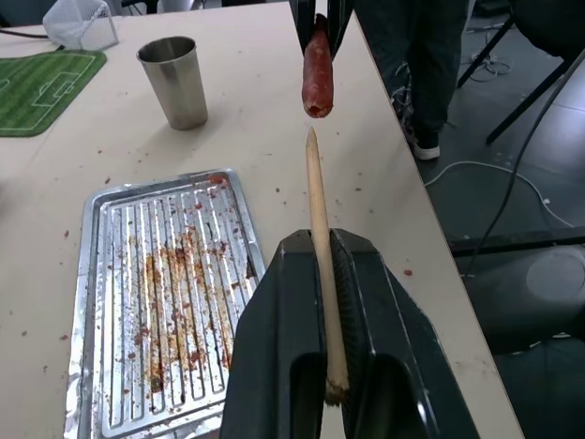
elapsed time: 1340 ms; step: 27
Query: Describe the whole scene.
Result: A black gripper holds a pointed wooden stick upright over a pale table, while another dark gripper at the top holds a reddish sausage just beyond the stick's tip. A metal tray with greasy reddish-brown residue, a metal cup and a green mat with soccer field markings are also on the table. Someone in dark trousers stands beside the table, near cables on the floor.
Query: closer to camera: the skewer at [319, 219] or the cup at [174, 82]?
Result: the skewer
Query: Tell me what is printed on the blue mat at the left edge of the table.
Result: The mat is green rather than blue, and it has white soccer field lines on it.
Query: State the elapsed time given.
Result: The elapsed time is 1340 ms.
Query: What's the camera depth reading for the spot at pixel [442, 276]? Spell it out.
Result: twenty-seven centimetres
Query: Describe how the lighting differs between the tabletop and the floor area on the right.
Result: Tabletop bright, floor area darker
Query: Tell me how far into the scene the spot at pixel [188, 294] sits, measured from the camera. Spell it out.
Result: twenty-seven centimetres
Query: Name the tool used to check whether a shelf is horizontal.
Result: A spirit level
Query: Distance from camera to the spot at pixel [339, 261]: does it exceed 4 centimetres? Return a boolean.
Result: true
